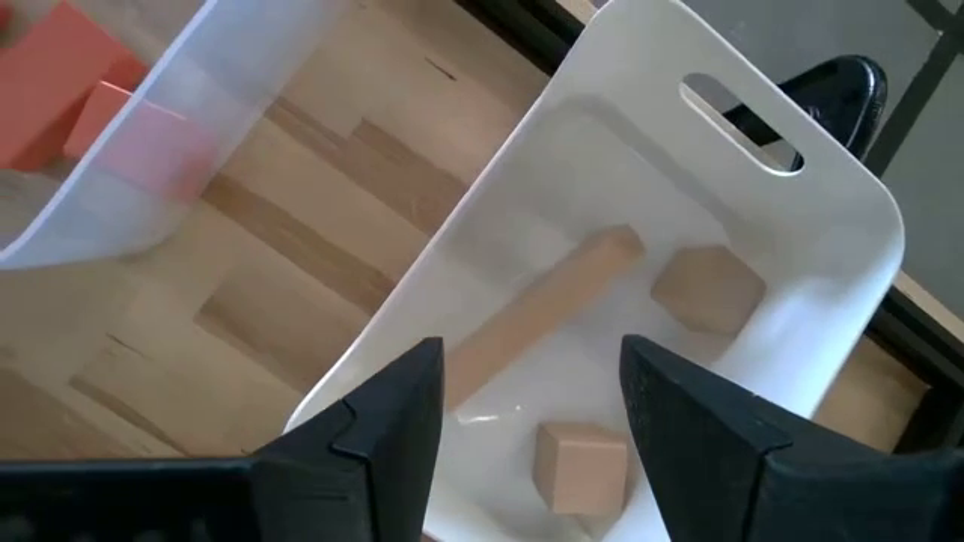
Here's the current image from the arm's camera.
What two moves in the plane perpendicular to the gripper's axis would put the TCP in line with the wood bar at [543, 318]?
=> Right 1.2 centimeters, down 4.1 centimeters.
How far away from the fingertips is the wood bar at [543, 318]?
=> 11.1 centimeters.
